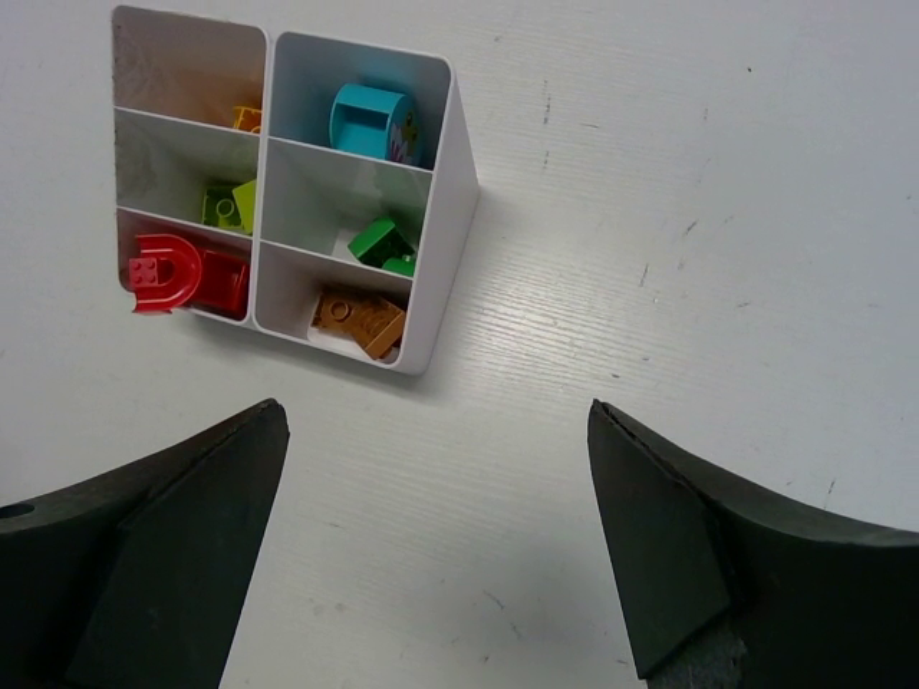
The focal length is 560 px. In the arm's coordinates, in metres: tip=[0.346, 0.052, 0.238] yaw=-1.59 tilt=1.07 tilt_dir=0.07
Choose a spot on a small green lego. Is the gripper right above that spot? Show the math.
Small green lego: pixel (381, 243)
Spot straight below the gripper: (502, 438)
Gap right in the image ≈ -0.071 m
Gap up in the image ≈ 0.118 m
Image right, in the arm's axes = (cos(yaw), sin(yaw)) = (cos(-1.59), sin(-1.59)) = (-0.019, -1.000)
Image up, in the arm's axes = (-sin(yaw), cos(yaw)) = (1.000, -0.019)
Move = gap right × image right + gap up × image up = -0.071 × (-0.019, -1.000) + 0.118 × (1.000, -0.019) = (0.119, 0.069) m
Goal = tip + move = (0.346, 0.052) + (0.119, 0.069) = (0.465, 0.121) m
Distance to move = √(0.119² + 0.069²) = 0.138 m
Lined up (within 0.02 m)? 0.138 ≥ 0.02, so no
